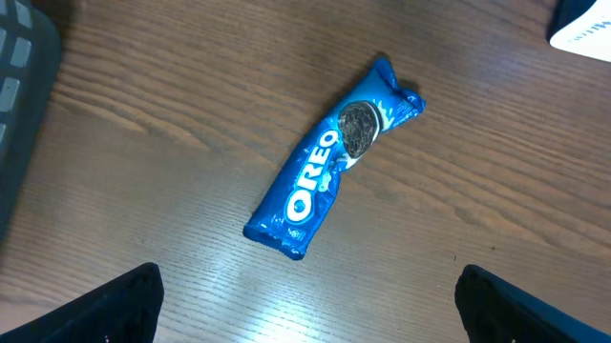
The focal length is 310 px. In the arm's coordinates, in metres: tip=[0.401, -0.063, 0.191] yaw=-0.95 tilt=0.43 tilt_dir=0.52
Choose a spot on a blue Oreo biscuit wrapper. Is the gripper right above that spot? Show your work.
Blue Oreo biscuit wrapper: pixel (380, 105)
Spot straight below the gripper: (297, 204)
Gap right in the picture: about 0.069 m
Gap up in the picture: about 0.086 m
Picture right, in the arm's axes = (cos(yaw), sin(yaw)) = (cos(-0.95), sin(-0.95)) = (0.582, -0.813)
Picture up, in the arm's axes = (-sin(yaw), cos(yaw)) = (0.813, 0.582)
Move = gap right * picture right + gap up * picture up = 0.069 * (0.582, -0.813) + 0.086 * (0.813, 0.582) = (0.110, -0.006) m
Goal = tip + move = (0.401, -0.063) + (0.110, -0.006) = (0.511, -0.069) m
Distance to move = sqrt(0.110^2 + (-0.006)^2) = 0.110 m
Lined up (within 0.02 m)? 0.110 >= 0.02, so no
